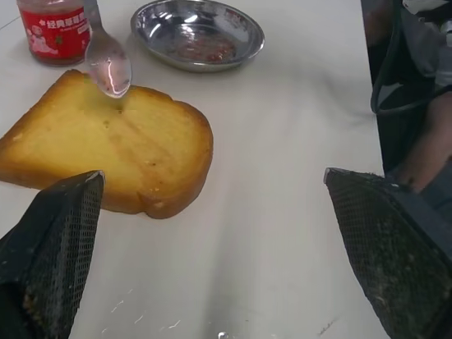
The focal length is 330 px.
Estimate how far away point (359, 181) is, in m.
0.083
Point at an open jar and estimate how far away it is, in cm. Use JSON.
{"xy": [51, 11], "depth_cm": 26.7}
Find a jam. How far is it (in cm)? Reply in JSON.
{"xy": [113, 76], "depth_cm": 23.6}
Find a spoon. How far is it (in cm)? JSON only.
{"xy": [101, 52], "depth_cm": 23.5}
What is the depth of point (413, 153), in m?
0.662
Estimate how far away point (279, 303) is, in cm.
18.5
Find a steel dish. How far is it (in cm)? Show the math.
Pixel: (197, 29)
Edge pixels: (133, 35), (263, 35)
Apparent span = 263 - 133 = 130 px
True span: about 13.5 cm
Depth = focal length * true span / apparent span = 330 * 13.5 / 130 = 34.3 cm
